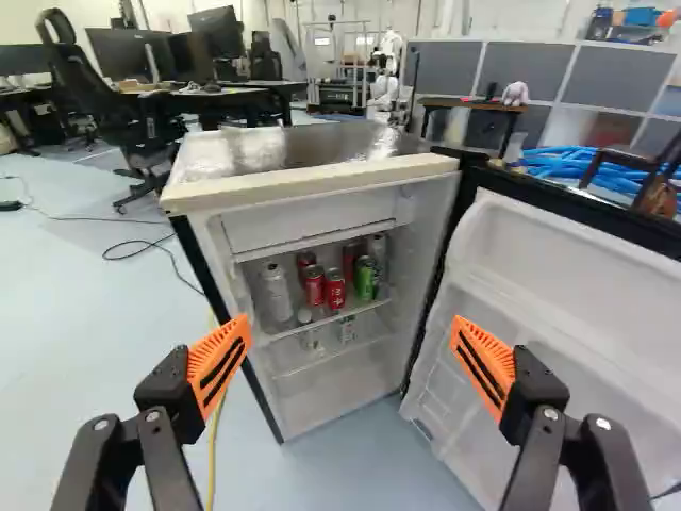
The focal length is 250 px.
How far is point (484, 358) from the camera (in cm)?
13.8
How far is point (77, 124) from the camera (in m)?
3.54
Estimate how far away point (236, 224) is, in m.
0.42
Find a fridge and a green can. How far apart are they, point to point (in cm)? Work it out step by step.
Fridge: pixel (559, 270), depth: about 36.0 cm
Green can: pixel (365, 265), depth: about 64.9 cm
Gap across the image: about 26.1 cm
Depth gap = 64.9 - 36.0 = 28.9 cm
Straight-line distance = sqrt(gap across the image^2 + depth gap^2) = sqrt(26.1^2 + 28.9^2) = 38.9 cm
